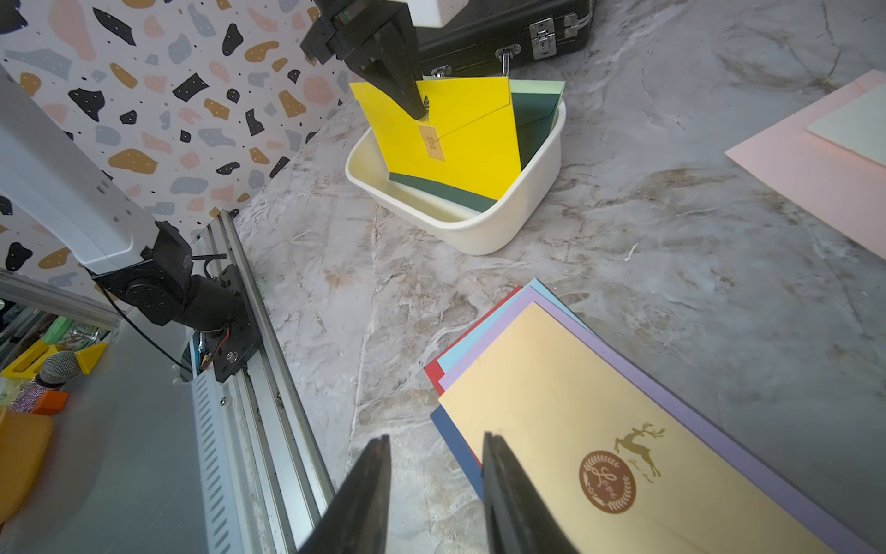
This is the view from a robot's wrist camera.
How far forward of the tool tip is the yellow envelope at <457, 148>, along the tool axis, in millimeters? 263 millimeters
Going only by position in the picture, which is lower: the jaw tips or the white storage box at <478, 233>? the jaw tips
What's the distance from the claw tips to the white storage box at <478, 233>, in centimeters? 19.3 centimeters
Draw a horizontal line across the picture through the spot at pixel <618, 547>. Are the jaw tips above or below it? above
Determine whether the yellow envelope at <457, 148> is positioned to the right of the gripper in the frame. yes
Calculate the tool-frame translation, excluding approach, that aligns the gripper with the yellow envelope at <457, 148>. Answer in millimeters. 17 millimeters right, 55 millimeters up
